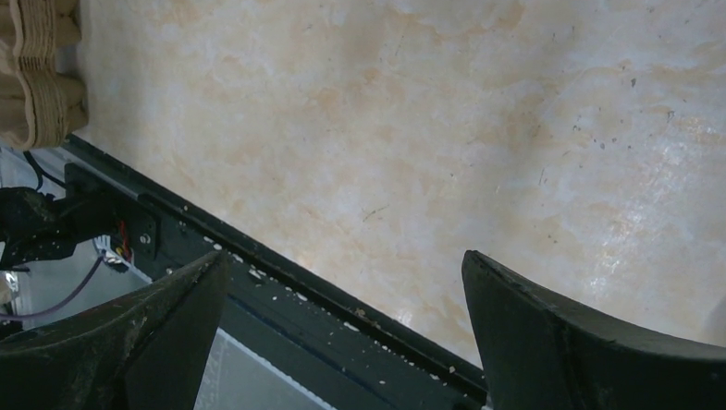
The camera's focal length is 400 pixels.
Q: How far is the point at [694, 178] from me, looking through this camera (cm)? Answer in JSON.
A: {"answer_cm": 25.3}
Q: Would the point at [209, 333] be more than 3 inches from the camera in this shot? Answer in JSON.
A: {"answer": true}
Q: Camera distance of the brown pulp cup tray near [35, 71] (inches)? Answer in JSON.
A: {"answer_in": 17.7}
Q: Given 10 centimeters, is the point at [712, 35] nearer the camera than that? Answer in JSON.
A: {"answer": false}
